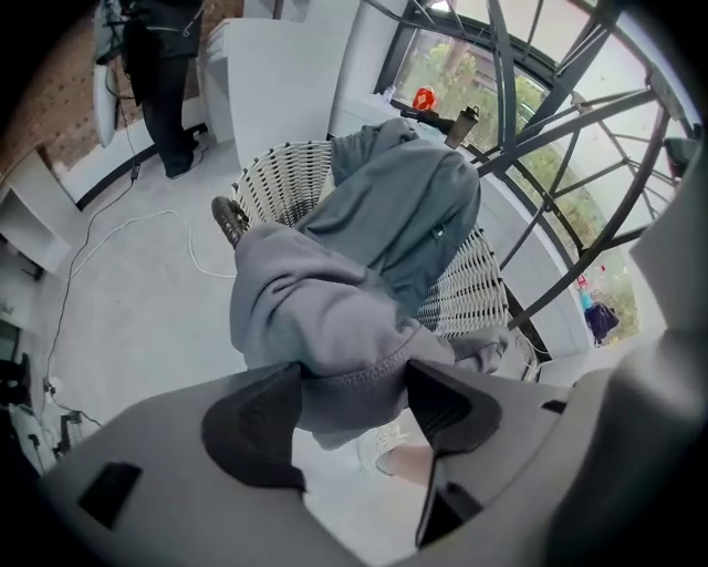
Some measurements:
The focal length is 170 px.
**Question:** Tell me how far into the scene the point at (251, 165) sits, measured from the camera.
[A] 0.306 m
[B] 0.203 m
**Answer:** B

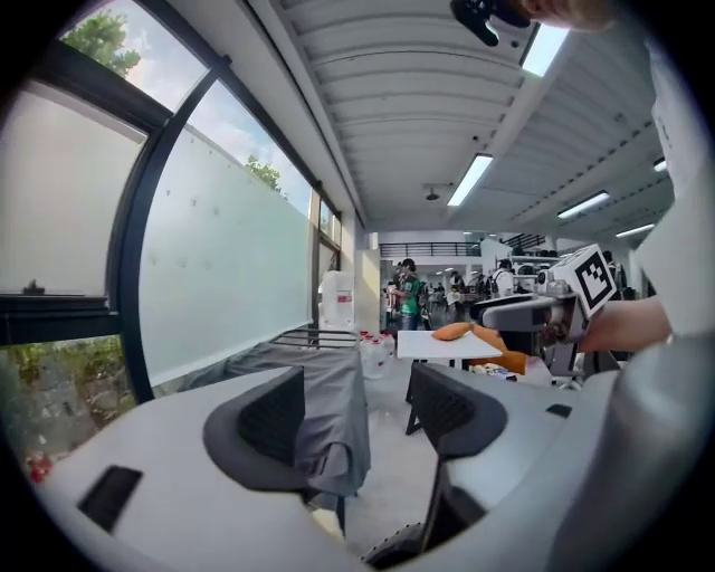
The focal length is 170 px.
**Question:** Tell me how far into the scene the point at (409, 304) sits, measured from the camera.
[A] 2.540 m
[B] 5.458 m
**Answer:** A

